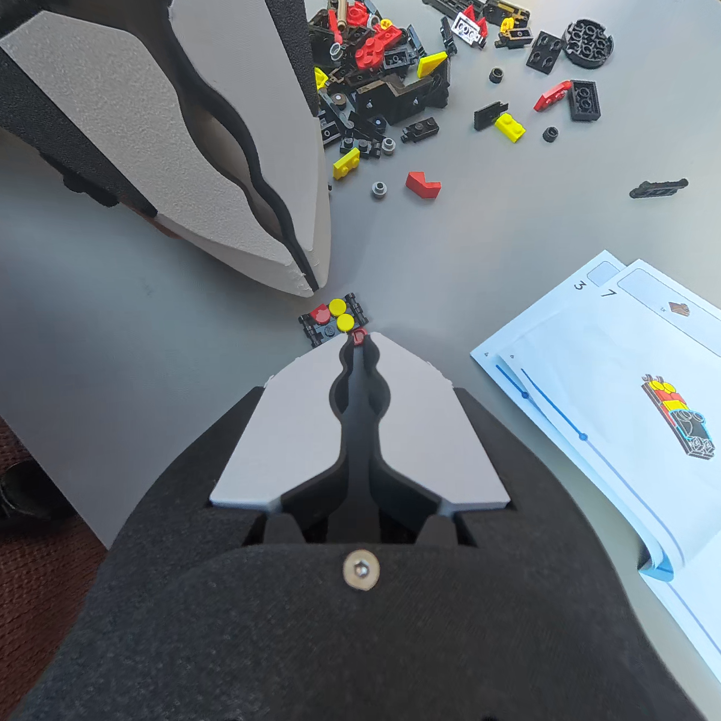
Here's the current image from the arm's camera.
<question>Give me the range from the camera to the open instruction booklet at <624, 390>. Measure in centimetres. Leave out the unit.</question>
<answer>14</answer>
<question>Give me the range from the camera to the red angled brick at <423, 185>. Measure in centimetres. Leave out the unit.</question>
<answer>16</answer>
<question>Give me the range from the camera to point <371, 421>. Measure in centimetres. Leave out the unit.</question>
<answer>14</answer>
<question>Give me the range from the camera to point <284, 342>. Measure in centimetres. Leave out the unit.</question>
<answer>14</answer>
